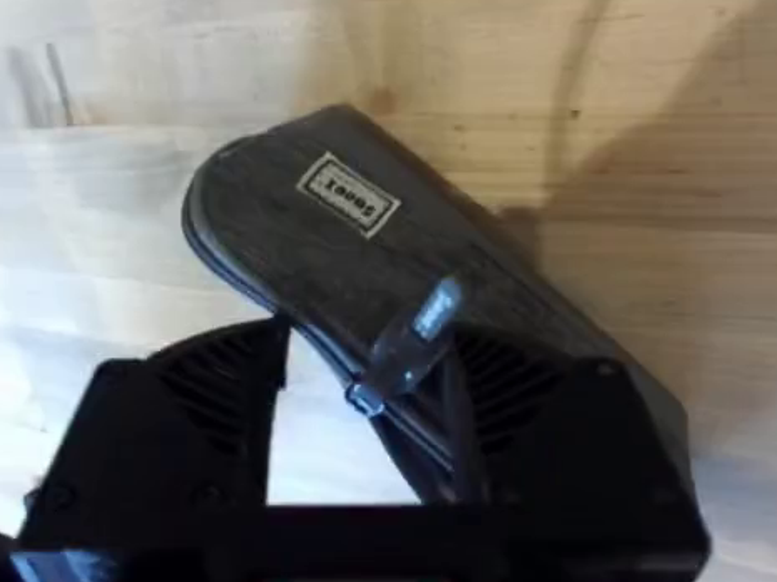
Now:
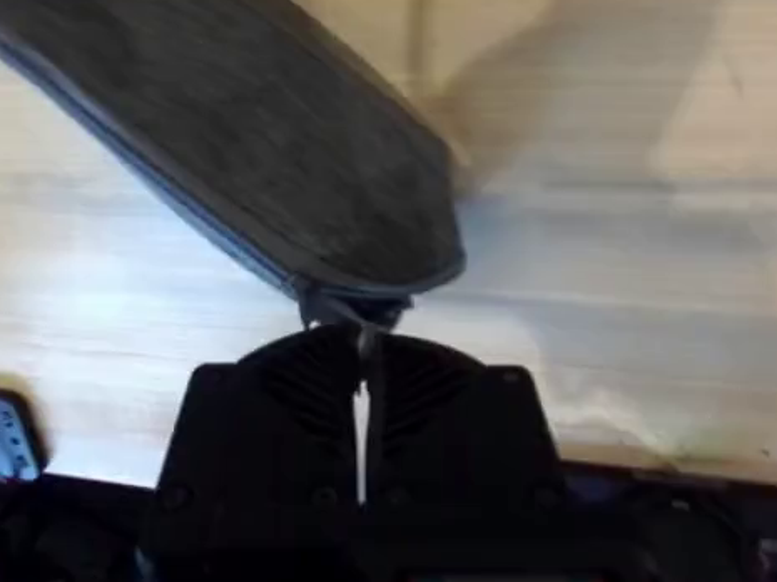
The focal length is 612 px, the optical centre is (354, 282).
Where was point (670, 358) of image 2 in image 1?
out of view
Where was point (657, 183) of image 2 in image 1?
out of view
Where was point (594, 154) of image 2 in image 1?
out of view
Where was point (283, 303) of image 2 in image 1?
hidden
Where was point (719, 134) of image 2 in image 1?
out of view
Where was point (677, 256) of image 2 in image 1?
out of view
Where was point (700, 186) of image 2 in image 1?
out of view
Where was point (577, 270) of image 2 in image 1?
out of view
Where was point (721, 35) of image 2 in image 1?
out of view
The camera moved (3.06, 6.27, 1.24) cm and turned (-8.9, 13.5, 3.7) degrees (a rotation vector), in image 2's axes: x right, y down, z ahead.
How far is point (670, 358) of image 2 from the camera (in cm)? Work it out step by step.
Match in image 1: out of view, so can't triangulate
Depth by eye ~ 29.4 cm
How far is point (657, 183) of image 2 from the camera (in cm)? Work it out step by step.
Match in image 1: out of view, so can't triangulate
Depth by eye ~ 25.7 cm
